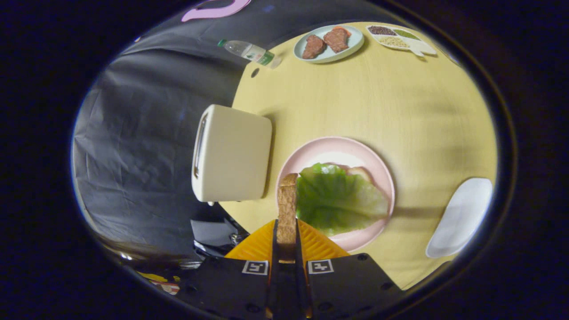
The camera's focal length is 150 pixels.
(1) In this picture, how far from the camera is the surface at (x=328, y=93)? I need it in centimeters. Return JSON.
Solution: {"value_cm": 24.8}
(2) In this picture, how far from the camera is the yellow round table at (x=378, y=97)? I need it in centimeters. Return JSON.
Solution: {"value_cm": 18.0}
(3) In this picture, how far from the camera is the cream toaster at (x=233, y=154)? I need it in centimeters. Return JSON.
Solution: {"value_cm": 27.7}
